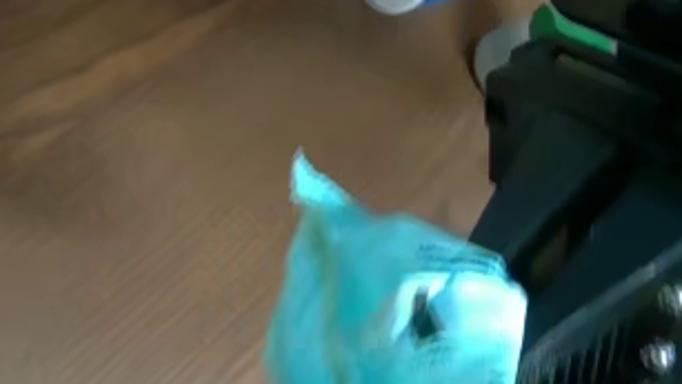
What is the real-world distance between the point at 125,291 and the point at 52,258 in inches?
1.57

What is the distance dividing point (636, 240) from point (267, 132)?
32.1 centimetres

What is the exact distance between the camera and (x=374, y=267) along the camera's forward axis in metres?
0.124

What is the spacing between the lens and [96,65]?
388 mm

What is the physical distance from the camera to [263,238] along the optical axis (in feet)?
1.395

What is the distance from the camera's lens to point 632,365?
0.505ft

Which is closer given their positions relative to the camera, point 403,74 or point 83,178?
point 83,178

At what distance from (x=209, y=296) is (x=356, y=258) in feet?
0.937

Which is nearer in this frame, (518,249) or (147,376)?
(518,249)

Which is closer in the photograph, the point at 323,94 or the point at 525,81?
the point at 525,81

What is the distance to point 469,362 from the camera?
118 mm

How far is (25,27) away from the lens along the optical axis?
0.370 meters

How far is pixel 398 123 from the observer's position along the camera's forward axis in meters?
0.511

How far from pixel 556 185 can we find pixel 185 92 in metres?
0.296

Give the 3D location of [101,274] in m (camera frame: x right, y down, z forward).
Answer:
(-0.120, 0.041, 0.364)

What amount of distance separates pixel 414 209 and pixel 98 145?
8.61 inches

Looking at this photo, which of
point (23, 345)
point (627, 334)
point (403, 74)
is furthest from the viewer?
point (403, 74)

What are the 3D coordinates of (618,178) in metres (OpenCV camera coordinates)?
(0.064, -0.003, 0.165)

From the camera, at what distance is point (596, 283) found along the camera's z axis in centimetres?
14.1

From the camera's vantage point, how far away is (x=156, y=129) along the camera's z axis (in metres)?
0.400

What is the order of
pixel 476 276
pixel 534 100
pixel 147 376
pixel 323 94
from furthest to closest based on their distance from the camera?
pixel 323 94 → pixel 147 376 → pixel 534 100 → pixel 476 276

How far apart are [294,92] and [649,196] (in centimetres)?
33.5

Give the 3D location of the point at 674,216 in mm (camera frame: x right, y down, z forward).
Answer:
(67, 5, 144)
